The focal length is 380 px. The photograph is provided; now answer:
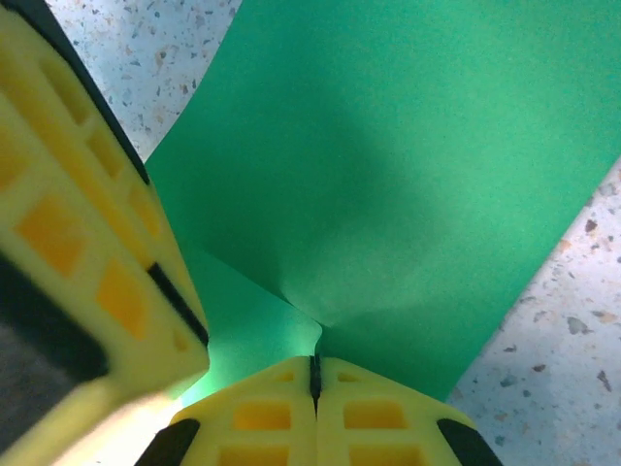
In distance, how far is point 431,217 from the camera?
87mm

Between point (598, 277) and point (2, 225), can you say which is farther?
point (598, 277)

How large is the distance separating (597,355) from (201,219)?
9.7cm

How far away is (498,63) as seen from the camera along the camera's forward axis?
0.081 metres

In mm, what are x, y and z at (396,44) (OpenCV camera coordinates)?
(19, -44, 87)

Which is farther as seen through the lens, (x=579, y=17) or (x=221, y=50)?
(x=221, y=50)

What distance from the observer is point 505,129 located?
0.082m

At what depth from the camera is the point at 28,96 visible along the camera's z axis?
0.159ft

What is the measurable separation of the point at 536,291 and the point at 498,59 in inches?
2.00

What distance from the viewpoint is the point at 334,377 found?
0.079 m

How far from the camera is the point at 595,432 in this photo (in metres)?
0.078

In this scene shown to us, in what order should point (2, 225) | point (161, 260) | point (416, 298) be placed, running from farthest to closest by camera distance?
point (416, 298) > point (161, 260) > point (2, 225)

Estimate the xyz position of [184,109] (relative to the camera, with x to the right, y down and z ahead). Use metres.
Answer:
(-0.035, -0.035, 0.104)

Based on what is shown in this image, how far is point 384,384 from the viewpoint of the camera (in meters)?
0.075

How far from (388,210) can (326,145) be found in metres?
0.022

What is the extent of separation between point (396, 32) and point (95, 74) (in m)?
0.090

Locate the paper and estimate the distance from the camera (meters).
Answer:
(407, 174), 0.088 meters

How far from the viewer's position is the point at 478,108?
83 millimetres
